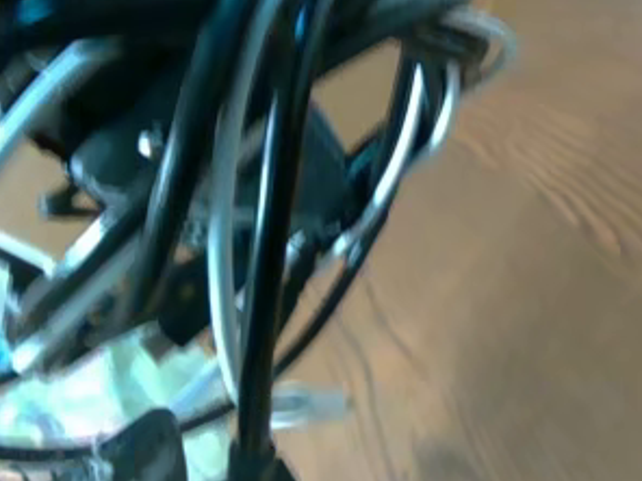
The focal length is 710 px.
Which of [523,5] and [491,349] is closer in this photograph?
[491,349]

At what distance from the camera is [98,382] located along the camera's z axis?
1.04 m

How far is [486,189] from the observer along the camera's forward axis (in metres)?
0.69

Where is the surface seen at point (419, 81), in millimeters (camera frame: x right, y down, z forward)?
(21, -34, 147)

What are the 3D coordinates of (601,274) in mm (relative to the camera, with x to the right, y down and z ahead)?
(209, 25, 504)

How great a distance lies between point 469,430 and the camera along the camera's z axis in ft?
1.75

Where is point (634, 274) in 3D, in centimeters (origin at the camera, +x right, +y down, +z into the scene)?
(22.2, 2.4, 47.6)

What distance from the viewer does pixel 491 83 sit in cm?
80.4

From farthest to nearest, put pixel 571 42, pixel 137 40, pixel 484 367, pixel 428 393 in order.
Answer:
pixel 571 42
pixel 428 393
pixel 484 367
pixel 137 40

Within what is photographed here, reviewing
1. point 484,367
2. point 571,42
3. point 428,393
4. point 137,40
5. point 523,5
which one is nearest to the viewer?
point 137,40

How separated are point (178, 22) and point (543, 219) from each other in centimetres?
45.2

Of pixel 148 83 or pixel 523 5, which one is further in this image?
pixel 523 5

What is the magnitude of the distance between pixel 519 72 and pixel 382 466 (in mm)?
449

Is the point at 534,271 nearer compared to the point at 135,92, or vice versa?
the point at 135,92

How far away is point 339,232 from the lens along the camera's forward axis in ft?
0.60

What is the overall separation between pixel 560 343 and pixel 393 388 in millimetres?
189

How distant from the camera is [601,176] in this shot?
1.836ft

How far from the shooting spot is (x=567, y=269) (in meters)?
0.54

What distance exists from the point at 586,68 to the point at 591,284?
0.853 ft

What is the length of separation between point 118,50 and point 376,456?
480mm

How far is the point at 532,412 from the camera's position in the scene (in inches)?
19.28

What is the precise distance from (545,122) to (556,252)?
0.17 m

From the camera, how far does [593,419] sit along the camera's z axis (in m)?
0.44
